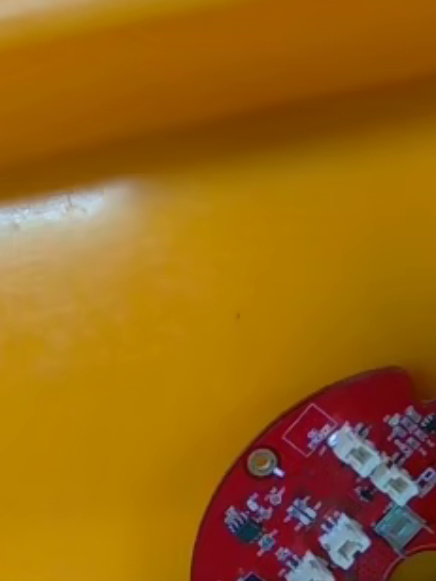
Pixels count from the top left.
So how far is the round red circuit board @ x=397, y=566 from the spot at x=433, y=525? 0.012 m.
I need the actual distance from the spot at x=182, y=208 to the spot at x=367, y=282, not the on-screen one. 0.042 m.
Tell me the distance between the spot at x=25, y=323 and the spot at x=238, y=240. 0.049 m.
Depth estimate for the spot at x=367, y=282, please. 0.160 m.
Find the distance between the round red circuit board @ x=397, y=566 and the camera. 0.155 m.
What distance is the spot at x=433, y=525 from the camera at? 0.154 m.
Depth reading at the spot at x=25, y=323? 0.160 m.
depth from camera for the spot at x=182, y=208 0.158 m.
